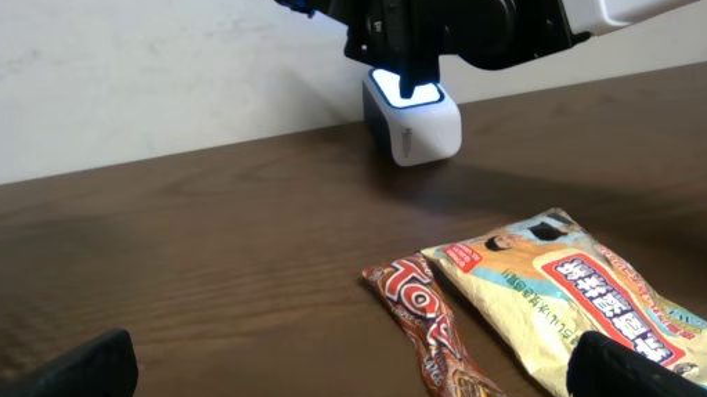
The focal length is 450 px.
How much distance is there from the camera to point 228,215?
1.498 ft

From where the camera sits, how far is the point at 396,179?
0.500m

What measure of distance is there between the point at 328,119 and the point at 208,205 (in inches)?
8.95

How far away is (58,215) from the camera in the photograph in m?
0.471

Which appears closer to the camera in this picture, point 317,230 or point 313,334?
point 313,334

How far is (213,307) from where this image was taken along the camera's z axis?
0.346 meters

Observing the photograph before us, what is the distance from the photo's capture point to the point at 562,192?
0.455m

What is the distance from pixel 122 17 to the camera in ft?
1.631

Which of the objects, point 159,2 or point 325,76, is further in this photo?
point 325,76

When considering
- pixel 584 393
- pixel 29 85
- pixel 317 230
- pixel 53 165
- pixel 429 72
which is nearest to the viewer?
pixel 584 393

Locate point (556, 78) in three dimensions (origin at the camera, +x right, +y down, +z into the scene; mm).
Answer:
(323, -191, 713)

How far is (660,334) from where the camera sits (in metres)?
0.260

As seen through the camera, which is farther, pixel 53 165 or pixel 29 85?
pixel 53 165

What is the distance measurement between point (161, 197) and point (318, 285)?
0.239 metres

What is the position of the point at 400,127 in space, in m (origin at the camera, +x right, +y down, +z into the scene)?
(0.051, -0.077, 0.490)

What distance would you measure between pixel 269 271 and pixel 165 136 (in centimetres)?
29.4

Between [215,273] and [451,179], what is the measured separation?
0.265m

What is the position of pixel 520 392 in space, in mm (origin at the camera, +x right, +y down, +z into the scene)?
(100, 116, 269)

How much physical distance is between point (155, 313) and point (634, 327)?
32.7 centimetres

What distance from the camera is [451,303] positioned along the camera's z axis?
0.333 meters

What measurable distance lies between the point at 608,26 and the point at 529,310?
0.165 meters

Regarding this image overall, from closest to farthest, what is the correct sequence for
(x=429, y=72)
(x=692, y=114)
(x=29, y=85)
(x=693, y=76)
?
(x=429, y=72), (x=29, y=85), (x=692, y=114), (x=693, y=76)

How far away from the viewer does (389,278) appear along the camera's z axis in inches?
12.63
